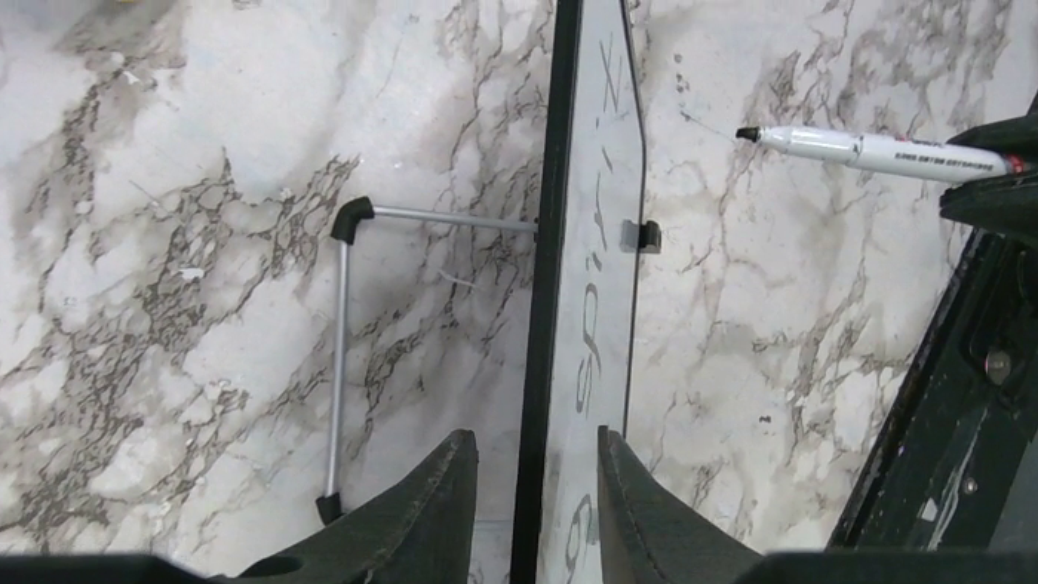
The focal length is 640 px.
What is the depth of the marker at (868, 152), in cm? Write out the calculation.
Real span ≈ 8.4 cm
Opposite edges: (735, 135), (1020, 173)
Apparent span = √((1020 - 735)² + (173 - 135)²) = 288 px
Distance from the camera = focal length × real span / apparent span = 640 × 8.4 / 288 = 18.7 cm
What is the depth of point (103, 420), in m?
0.265
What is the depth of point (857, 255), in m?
0.449
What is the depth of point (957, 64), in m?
0.500
